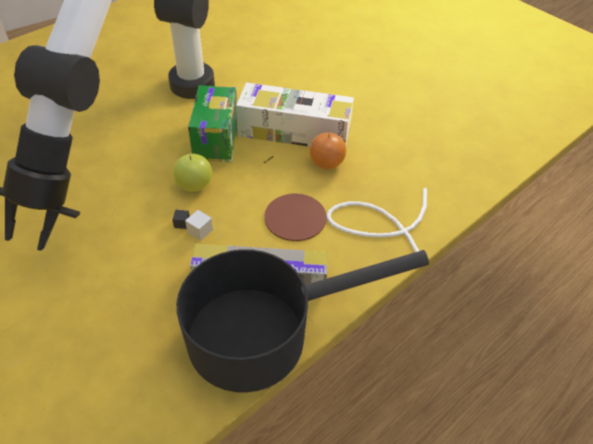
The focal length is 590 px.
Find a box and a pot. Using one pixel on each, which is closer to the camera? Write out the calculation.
Box: pixel (214, 123), depth ≈ 102.2 cm
Pot: pixel (258, 314), depth ≈ 85.7 cm
Compare the depths: 85.7 < 102.2
Closer: pot
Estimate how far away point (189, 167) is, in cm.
97.9
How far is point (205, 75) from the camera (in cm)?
118.9
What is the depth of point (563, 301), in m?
1.95
